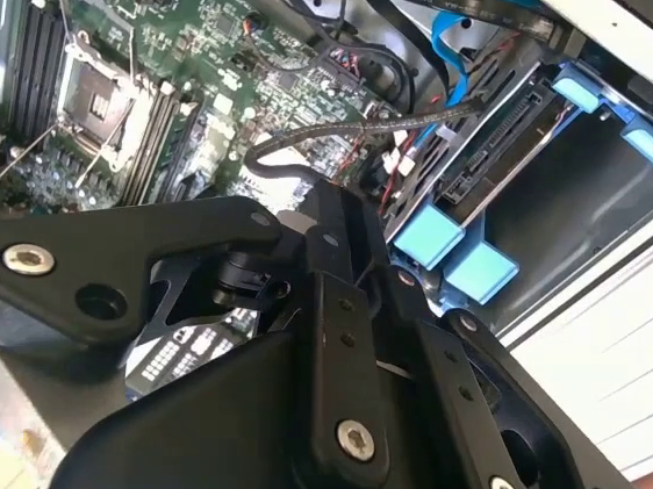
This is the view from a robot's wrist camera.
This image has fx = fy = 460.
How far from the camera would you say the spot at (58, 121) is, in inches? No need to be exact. It's roughly 16 in from the lens.
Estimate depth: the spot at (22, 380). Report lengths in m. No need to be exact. Around 0.07 m.
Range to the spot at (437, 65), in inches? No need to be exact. Depth: 9 in.
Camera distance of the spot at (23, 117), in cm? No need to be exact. Looks like 42 cm.
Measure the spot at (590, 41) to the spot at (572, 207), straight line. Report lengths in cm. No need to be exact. About 9 cm apart.
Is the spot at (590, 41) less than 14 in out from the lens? Yes
